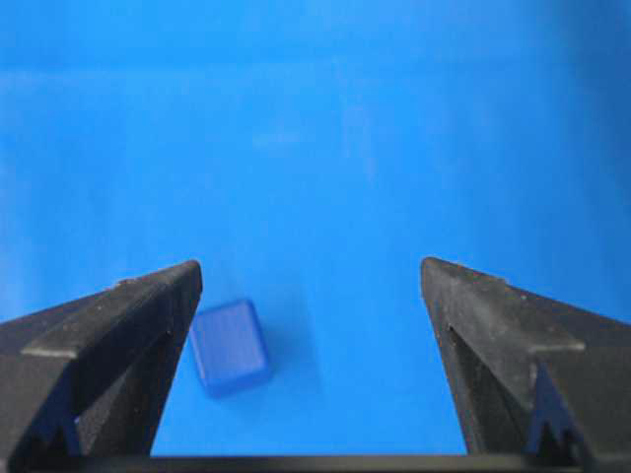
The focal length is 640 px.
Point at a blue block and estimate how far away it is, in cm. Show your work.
Pixel: (229, 345)
Endpoints: (218, 307), (240, 388)
Apparent size = sqrt((240 - 218)**2 + (388 - 307)**2) = 84 px
Actual size ~ 4.8 cm
Depth = focal length * actual size / apparent size = 640 * 4.8 / 84 = 36.6 cm
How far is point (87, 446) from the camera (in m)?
0.114
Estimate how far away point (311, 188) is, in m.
0.444
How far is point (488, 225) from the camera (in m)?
0.438
